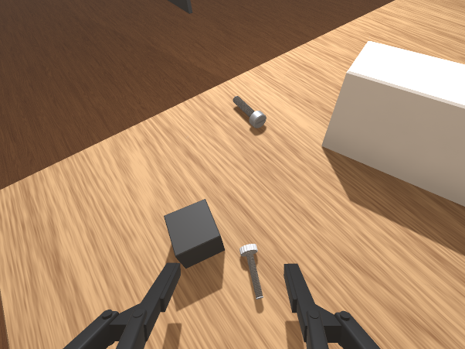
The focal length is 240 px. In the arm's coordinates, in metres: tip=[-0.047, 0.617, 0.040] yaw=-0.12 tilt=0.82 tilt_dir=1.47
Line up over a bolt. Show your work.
Bolt: at (252, 268)
Spot straight below the gripper: (235, 279)
Gap right in the picture ≈ 0.014 m
Gap up in the picture ≈ 0.006 m
Picture right, in the arm's axes = (cos(yaw), sin(yaw)) = (cos(-0.12), sin(-0.12)) = (0.993, -0.120)
Picture up, in the arm's axes = (-sin(yaw), cos(yaw)) = (0.120, 0.993)
Move = gap right × picture right + gap up × picture up = 0.014 × (0.993, -0.120) + 0.006 × (0.120, 0.993) = (0.015, 0.004) m
Target = tip + move = (-0.047, 0.617) + (0.015, 0.004) = (-0.032, 0.621) m
Length of the move = √(0.015² + 0.004²) = 0.016 m
Lined up before moving (within 0.02 m)? 0.016 < 0.02, so yes
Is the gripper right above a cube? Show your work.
Cube: at (194, 234)
Spot straight below the gripper: (235, 279)
Gap right in the picture ≈ -0.029 m
Gap up in the picture ≈ 0.024 m
Picture right, in the arm's axes = (cos(yaw), sin(yaw)) = (cos(-0.12), sin(-0.12)) = (0.993, -0.120)
Picture up, in the arm's axes = (-sin(yaw), cos(yaw)) = (0.120, 0.993)
Move = gap right × picture right + gap up × picture up = -0.029 × (0.993, -0.120) + 0.024 × (0.120, 0.993) = (-0.026, 0.027) m
Target = tip + move = (-0.047, 0.617) + (-0.026, 0.027) = (-0.073, 0.644) m
Length of the move = √((-0.026)² + 0.027²) = 0.037 m
Lined up (within 0.02 m)? 0.037 ≥ 0.02, so no
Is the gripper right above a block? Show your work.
Block: at (419, 122)
Spot straight below the gripper: (235, 279)
Gap right in the picture ≈ 0.148 m
Gap up in the picture ≈ 0.100 m
Picture right, in the arm's axes = (cos(yaw), sin(yaw)) = (cos(-0.12), sin(-0.12)) = (0.993, -0.120)
Picture up, in the arm's axes = (-sin(yaw), cos(yaw)) = (0.120, 0.993)
Move = gap right × picture right + gap up × picture up = 0.148 × (0.993, -0.120) + 0.100 × (0.120, 0.993) = (0.159, 0.082) m
Target = tip + move = (-0.047, 0.617) + (0.159, 0.082) = (0.112, 0.699) m
Length of the move = √(0.159² + 0.082²) = 0.179 m
Lined up (within 0.02 m)? 0.179 ≥ 0.02, so no
